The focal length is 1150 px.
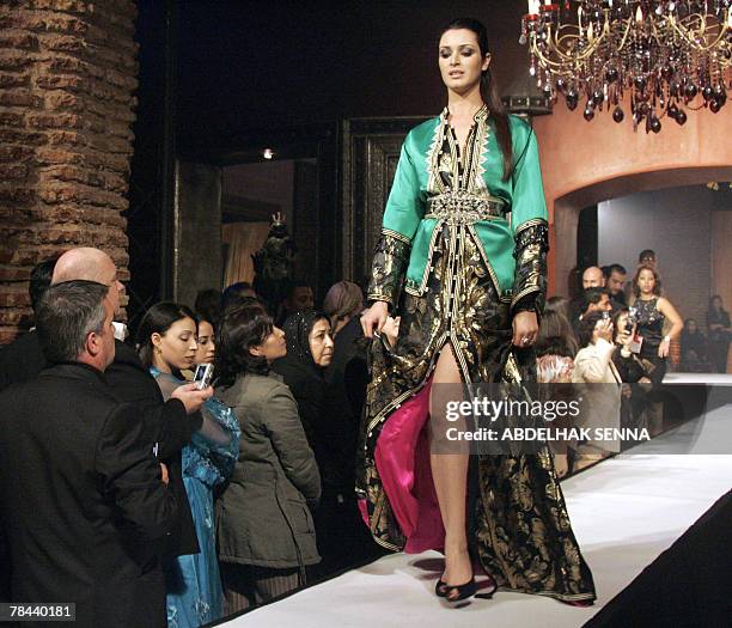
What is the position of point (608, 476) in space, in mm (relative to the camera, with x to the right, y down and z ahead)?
(1089, 732, 5180)

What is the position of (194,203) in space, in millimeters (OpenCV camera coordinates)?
(-1212, -777, 8133)

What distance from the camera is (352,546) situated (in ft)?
13.3

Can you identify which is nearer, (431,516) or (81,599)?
(81,599)

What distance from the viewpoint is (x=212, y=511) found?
3051 millimetres

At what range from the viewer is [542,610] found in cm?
271

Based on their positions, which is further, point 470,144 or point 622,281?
point 622,281

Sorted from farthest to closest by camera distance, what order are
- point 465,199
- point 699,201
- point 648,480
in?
1. point 699,201
2. point 648,480
3. point 465,199

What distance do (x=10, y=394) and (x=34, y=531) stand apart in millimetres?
258

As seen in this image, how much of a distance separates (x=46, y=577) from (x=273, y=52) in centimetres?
654

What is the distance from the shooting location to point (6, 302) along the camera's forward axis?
5.05m

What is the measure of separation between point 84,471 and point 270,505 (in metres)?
1.26

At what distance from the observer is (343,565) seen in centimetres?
407

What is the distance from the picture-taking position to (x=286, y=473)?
10.9ft

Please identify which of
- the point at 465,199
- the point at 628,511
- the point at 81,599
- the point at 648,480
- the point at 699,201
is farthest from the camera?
the point at 699,201

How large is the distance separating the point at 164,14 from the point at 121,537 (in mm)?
5425

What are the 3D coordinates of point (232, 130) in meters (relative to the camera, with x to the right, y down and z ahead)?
(-0.95, -1.31, 8.23)

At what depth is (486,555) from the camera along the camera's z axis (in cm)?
291

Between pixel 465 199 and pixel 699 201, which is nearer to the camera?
pixel 465 199

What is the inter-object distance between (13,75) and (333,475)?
247 cm

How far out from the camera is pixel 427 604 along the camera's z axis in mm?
2787

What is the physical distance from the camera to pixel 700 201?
1809 centimetres

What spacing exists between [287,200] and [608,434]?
8.55m
